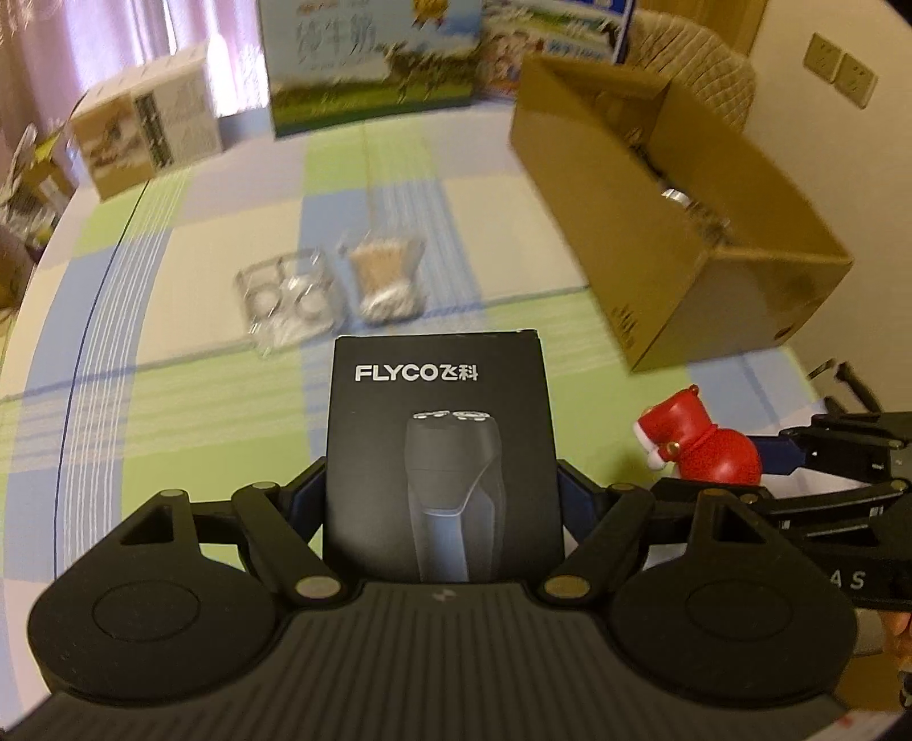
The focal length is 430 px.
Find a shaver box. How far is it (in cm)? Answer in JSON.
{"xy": [442, 464], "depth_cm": 13.0}
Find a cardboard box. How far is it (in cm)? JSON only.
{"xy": [679, 297], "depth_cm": 23.2}
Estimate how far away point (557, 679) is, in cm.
4.1
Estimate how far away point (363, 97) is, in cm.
45.7
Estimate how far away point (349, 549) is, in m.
0.119
